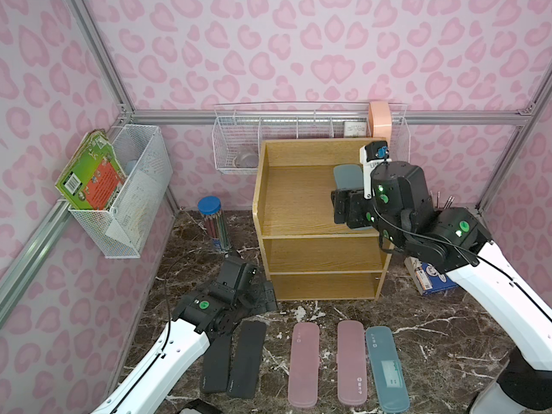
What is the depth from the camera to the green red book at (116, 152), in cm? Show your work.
Edge pixels: (105, 129), (127, 175)
Physical span ≈ 13.0 cm
Span in pixels = √((127 − 105)² + (175 − 129)²) = 51 px
Focal length ≈ 320 px
Distance from the camera = focal length × physical span ÷ span in pixels = 320 × 13.0 ÷ 51 = 81.6 cm
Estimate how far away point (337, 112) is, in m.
0.979
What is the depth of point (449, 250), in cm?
41.5
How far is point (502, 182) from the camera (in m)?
1.146
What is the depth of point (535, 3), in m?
0.776
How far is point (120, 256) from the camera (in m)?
0.816
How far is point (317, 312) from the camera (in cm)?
96.1
